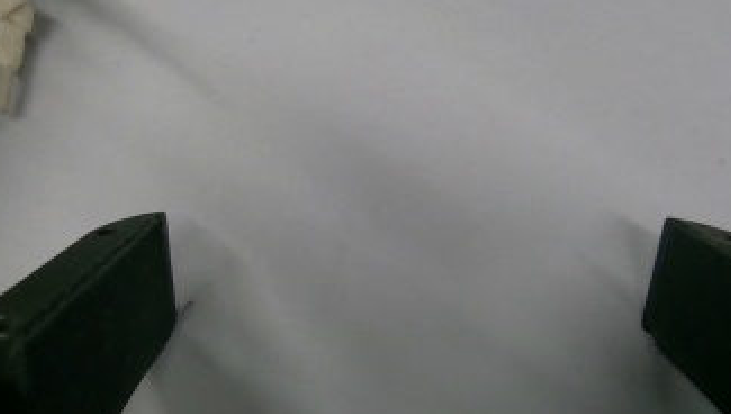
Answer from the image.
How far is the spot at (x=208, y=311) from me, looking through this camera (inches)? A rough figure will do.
4 inches

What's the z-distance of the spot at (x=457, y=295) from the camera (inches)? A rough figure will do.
4 inches

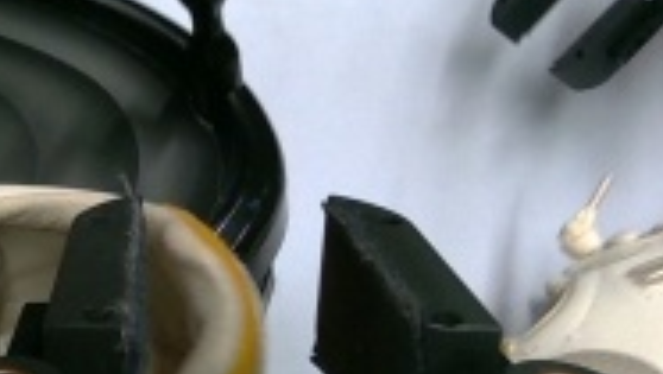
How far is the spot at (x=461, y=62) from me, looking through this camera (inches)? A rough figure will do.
16 inches

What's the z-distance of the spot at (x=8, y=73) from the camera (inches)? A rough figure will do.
9 inches

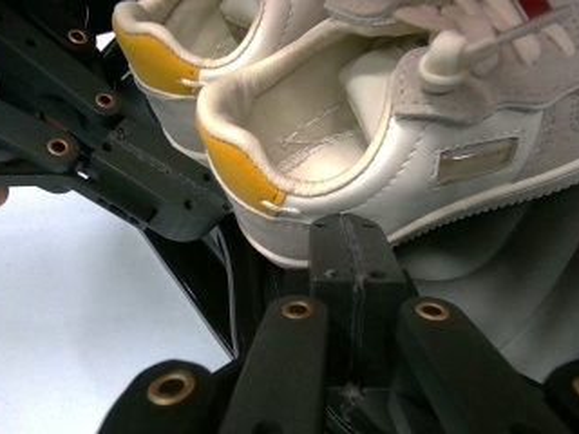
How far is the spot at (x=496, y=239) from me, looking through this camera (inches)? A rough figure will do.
5 inches

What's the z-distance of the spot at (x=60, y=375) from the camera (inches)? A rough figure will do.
9 inches

